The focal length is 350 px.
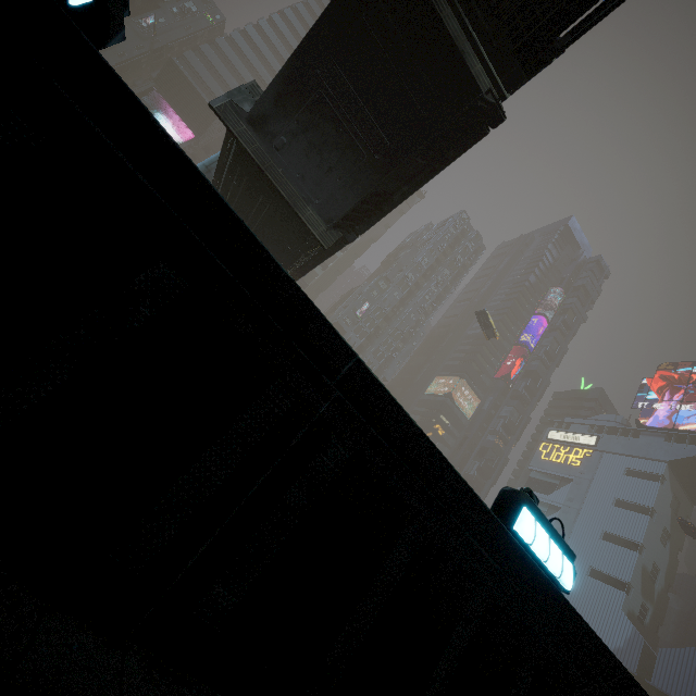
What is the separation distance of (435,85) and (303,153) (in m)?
4.26

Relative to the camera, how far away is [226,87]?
5291 cm

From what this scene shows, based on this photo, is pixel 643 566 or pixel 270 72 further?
pixel 270 72

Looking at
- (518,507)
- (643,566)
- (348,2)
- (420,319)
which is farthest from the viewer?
(420,319)

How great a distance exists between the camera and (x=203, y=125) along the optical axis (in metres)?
52.5

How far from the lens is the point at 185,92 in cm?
5088

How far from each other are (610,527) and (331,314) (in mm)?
61512

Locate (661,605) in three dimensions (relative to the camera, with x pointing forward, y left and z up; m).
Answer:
(51.53, -46.46, -38.08)

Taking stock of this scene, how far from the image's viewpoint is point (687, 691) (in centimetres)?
3788

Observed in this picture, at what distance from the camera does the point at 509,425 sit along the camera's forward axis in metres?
78.5

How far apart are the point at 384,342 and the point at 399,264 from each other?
67.0 feet

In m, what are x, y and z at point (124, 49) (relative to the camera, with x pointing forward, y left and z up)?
(50.59, 32.49, 43.40)

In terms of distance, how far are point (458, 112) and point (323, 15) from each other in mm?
4360

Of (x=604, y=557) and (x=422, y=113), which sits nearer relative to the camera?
(x=422, y=113)

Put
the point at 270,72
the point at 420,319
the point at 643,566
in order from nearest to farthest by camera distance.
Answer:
the point at 643,566, the point at 270,72, the point at 420,319

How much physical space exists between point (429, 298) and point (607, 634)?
59926mm

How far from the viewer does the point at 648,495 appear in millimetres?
54125

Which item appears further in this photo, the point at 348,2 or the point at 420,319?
the point at 420,319

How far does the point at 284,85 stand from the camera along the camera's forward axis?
1029cm

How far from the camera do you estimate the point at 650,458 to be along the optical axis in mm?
57875

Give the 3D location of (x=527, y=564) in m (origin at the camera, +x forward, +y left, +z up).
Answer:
(3.32, -1.72, -2.07)

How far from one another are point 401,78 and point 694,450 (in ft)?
241

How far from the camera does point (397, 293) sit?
7294cm
